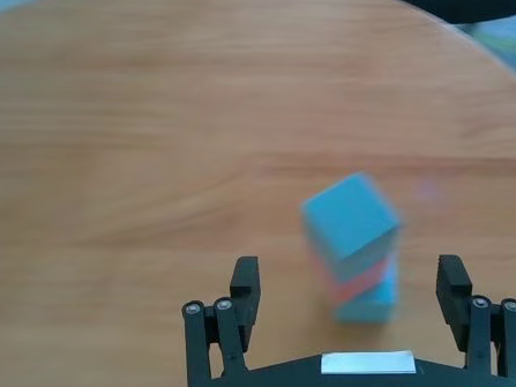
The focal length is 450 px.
Q: What's the actual width across the light blue building block located at column 352, row 224, in m? No need to be exact. Use a full sentence.
A: The width across the light blue building block located at column 352, row 224 works out to 0.04 m.
